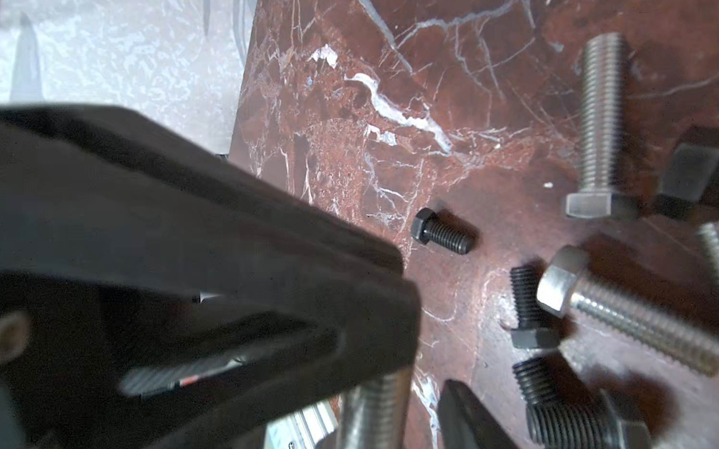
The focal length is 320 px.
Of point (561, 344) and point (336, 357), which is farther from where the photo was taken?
point (561, 344)

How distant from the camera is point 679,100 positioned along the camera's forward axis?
0.373ft

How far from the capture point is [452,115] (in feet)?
0.605

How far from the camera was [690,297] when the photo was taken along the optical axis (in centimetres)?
11.4

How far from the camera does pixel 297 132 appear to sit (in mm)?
330

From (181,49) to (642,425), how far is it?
589 mm

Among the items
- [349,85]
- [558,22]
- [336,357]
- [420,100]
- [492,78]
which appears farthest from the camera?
[349,85]

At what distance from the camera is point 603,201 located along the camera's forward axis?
0.115 metres

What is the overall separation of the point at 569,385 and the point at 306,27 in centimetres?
33.2

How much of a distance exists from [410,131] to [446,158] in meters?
0.034

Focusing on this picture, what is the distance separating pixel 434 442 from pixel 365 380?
168 mm

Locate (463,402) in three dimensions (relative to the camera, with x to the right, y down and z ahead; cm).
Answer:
(2.6, 4.1, 8.4)

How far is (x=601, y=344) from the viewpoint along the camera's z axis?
0.135 m

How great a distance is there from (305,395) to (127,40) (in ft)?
1.812

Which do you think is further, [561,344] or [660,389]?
[561,344]

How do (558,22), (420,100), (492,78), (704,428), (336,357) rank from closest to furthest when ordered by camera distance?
1. (336,357)
2. (704,428)
3. (558,22)
4. (492,78)
5. (420,100)

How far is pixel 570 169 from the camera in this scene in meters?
0.141

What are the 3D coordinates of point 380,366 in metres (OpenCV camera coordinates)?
(0.004, 0.026, 0.065)

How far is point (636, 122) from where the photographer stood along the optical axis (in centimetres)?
12.3

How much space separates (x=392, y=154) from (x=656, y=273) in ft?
0.481

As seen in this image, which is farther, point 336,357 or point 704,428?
point 704,428

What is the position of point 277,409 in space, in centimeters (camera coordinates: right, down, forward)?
(-1.5, 3.2, 6.1)

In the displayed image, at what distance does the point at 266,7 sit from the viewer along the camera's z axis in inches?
15.48
